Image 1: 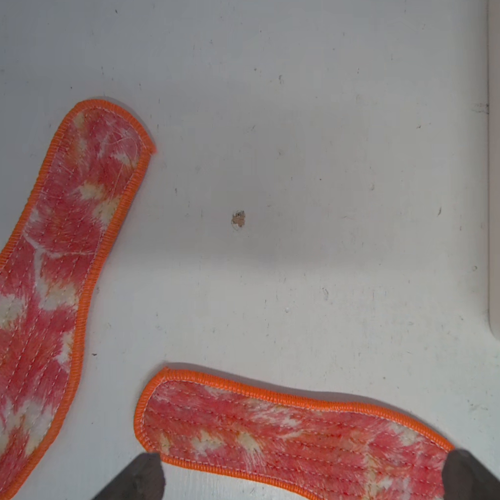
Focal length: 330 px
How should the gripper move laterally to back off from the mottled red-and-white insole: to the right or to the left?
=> right
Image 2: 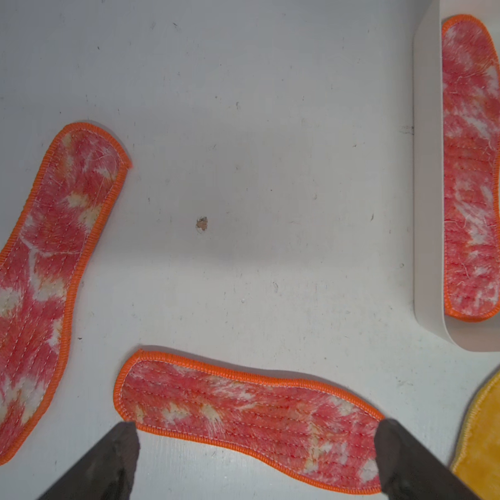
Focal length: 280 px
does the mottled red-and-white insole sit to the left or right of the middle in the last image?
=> left
